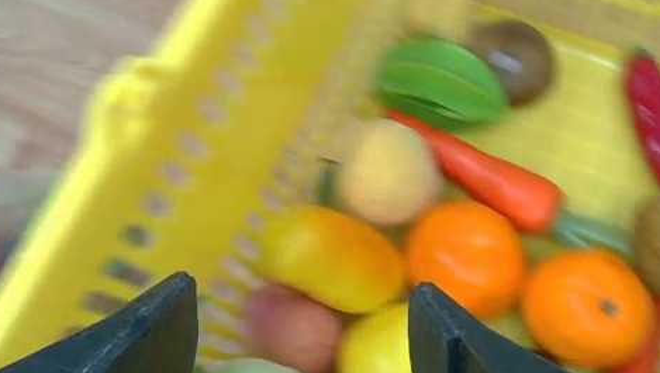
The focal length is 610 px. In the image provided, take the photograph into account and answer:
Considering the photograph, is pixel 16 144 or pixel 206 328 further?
pixel 16 144

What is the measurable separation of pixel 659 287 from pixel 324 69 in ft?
0.80

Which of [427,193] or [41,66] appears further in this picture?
[41,66]

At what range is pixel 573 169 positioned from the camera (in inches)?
17.82

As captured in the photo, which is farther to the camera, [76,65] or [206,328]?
[76,65]

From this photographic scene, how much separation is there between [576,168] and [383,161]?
0.17 metres

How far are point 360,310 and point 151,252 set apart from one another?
15.9 centimetres

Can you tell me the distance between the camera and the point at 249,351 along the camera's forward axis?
1.176 ft

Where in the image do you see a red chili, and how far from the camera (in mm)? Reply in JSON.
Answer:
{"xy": [656, 134], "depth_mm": 436}

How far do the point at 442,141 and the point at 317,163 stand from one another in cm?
9.3

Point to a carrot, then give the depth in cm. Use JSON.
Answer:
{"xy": [487, 180], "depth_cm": 41.5}

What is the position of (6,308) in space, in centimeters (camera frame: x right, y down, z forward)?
(-10.9, 4.1, 20.0)

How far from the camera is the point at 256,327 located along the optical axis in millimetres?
360

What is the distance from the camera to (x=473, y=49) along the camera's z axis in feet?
1.51

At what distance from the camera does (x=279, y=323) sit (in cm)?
36.2

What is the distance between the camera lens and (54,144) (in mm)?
500

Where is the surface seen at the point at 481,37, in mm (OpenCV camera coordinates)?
(116, -113, 465)

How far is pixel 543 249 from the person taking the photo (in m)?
0.41

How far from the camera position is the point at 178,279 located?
0.458ft
